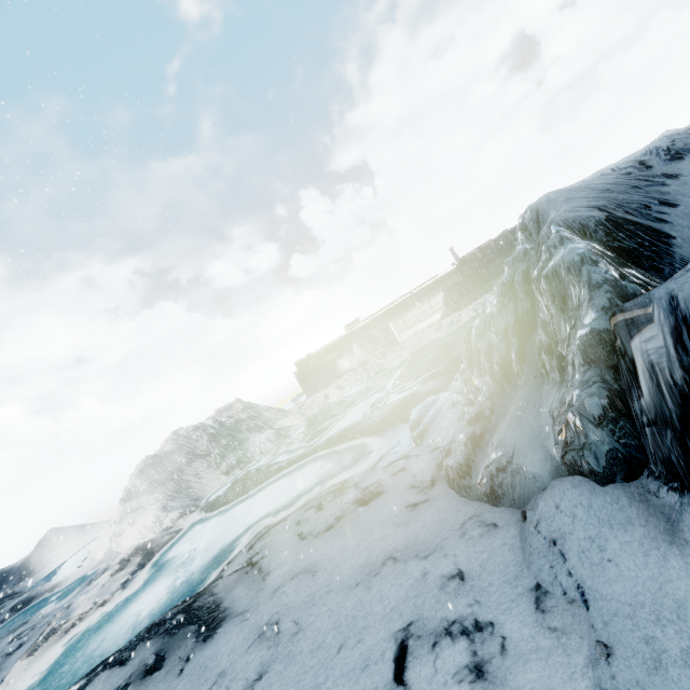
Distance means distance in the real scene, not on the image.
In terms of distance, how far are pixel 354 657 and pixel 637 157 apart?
13129 mm

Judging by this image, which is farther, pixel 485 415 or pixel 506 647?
pixel 485 415

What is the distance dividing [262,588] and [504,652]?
7.32 meters

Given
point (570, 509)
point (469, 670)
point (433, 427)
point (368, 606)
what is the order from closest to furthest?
1. point (469, 670)
2. point (570, 509)
3. point (368, 606)
4. point (433, 427)

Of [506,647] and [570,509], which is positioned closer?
[506,647]

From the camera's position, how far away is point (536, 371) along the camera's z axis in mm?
7473

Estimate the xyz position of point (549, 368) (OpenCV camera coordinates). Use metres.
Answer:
(4.13, 0.47, 6.98)

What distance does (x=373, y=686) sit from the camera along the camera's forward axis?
502cm

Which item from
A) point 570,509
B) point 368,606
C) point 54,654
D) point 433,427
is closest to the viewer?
point 570,509

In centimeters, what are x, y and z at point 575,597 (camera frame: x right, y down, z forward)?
(304, 333, 455)

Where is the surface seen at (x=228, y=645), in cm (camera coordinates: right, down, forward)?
(-267, 685, 787)

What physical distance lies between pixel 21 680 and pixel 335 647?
16.8 meters

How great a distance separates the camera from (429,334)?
36.6m

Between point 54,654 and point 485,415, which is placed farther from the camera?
point 54,654

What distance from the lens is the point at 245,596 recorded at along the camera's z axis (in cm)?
977

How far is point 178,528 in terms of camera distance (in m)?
22.3

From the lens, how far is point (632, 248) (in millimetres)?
6609

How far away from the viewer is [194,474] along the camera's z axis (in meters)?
30.0

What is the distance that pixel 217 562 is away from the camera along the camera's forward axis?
1407 cm

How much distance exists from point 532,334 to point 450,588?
17.8 ft

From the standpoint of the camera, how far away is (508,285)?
873 cm

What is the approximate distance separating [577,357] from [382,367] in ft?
104

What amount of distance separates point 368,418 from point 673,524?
15815mm
